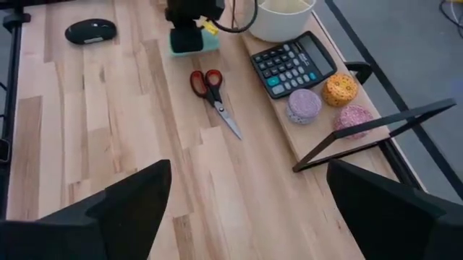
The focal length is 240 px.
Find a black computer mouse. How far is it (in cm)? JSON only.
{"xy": [90, 31], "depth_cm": 56.2}
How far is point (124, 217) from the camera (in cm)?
6.7
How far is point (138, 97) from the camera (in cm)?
51.7
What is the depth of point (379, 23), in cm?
193.6
